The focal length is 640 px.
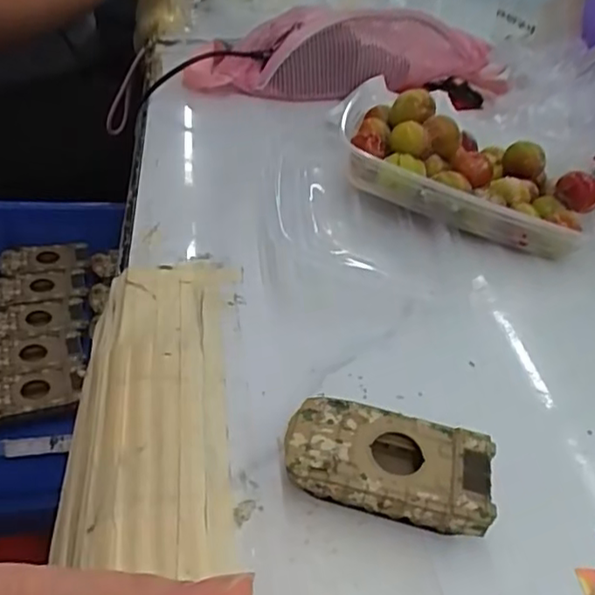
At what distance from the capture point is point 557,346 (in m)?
0.413

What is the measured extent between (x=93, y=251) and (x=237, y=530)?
539 mm

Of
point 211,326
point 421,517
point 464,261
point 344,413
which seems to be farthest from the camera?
point 464,261

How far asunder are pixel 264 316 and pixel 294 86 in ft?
1.118

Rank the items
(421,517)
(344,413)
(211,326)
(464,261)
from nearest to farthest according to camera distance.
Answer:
(421,517) < (344,413) < (211,326) < (464,261)

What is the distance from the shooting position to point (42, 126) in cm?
85.6

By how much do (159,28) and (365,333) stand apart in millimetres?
517

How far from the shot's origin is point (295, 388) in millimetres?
362

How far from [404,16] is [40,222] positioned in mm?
457

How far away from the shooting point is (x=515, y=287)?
0.446 m

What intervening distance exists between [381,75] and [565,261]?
0.304 meters

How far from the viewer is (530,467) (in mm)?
337

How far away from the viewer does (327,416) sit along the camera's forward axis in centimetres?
31.8

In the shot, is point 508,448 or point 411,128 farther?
point 411,128

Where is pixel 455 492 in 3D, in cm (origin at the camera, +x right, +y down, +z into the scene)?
(7.2, 8.8, 29.1)

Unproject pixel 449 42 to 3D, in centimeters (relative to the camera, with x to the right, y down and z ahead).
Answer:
(16.8, -28.2, 70.8)

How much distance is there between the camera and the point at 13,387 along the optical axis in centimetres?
59.1

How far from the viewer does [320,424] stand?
31.6 centimetres

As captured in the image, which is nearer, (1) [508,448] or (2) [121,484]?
(2) [121,484]

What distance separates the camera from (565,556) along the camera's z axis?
0.302 meters

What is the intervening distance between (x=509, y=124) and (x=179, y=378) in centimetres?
43.8

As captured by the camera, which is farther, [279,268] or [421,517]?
[279,268]

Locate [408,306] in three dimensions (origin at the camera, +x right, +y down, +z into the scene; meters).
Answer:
(0.072, 0.006, 0.418)
